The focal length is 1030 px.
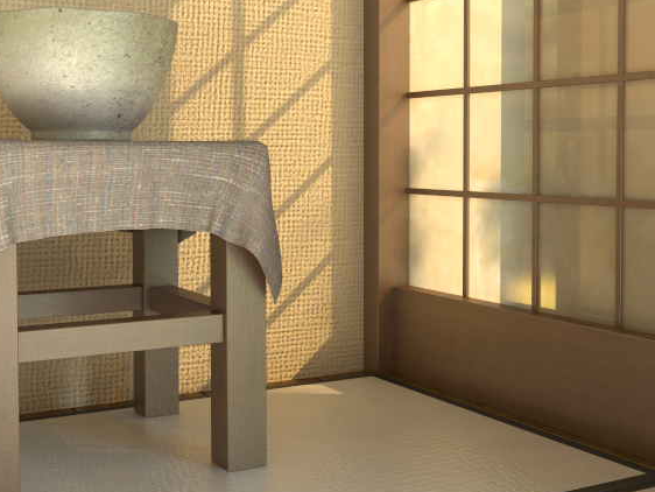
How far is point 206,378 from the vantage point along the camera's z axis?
2.56 meters

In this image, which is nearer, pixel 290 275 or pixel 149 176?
pixel 149 176

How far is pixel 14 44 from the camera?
1.78m

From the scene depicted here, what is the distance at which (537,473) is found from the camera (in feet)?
6.08

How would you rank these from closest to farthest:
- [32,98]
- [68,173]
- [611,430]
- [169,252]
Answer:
1. [68,173]
2. [32,98]
3. [611,430]
4. [169,252]

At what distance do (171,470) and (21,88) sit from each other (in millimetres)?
731

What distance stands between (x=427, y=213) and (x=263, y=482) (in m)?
1.02

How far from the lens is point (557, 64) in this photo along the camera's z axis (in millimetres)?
2185

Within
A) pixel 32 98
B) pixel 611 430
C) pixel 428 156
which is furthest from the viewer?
pixel 428 156

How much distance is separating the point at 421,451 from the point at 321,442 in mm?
204

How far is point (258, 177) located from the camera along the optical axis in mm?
1842

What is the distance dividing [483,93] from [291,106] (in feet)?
1.63

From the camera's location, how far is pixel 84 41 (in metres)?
1.77

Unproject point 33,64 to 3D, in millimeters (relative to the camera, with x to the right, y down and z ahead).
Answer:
(-508, -313, 1785)

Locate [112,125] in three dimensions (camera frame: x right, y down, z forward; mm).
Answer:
(-389, -219, 1877)

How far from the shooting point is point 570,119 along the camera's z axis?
2.16 m

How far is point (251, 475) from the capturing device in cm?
186

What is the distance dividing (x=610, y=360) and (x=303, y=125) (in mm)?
1010

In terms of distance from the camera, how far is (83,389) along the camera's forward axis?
241cm

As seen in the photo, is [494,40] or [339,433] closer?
[339,433]

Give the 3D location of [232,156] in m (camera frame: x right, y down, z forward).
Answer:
(-0.17, -0.16, 1.82)

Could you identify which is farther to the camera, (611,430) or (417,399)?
(417,399)

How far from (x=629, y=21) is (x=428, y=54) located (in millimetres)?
694
